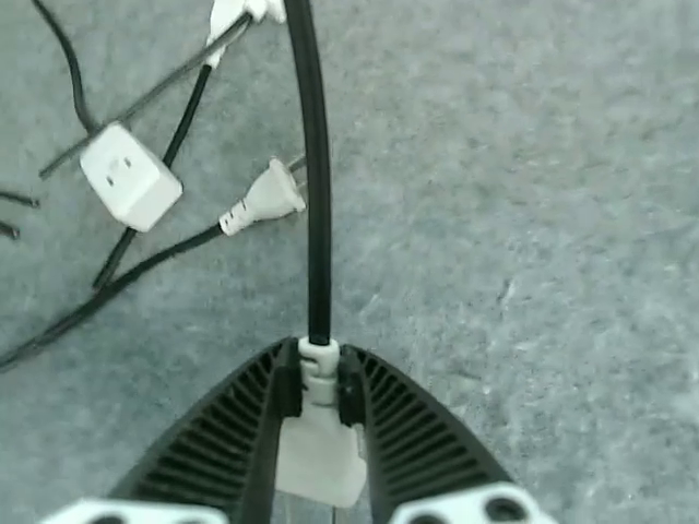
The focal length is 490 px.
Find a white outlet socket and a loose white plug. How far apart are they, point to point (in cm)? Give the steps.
White outlet socket: at (129, 175), depth ≈ 22.6 cm
Loose white plug: at (265, 197), depth ≈ 21.7 cm
Offset across the image ≈ 6.5 cm
Depth offset = 22.6 - 21.7 = 0.9 cm
Straight-line distance = √(offset across the image² + depth offset²) = √(6.5² + 0.9²) = 6.6 cm
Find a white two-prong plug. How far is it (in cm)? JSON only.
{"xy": [318, 442], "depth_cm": 12.5}
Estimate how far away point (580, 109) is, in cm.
19.9
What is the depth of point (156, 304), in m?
0.23
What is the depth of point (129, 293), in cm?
23.4
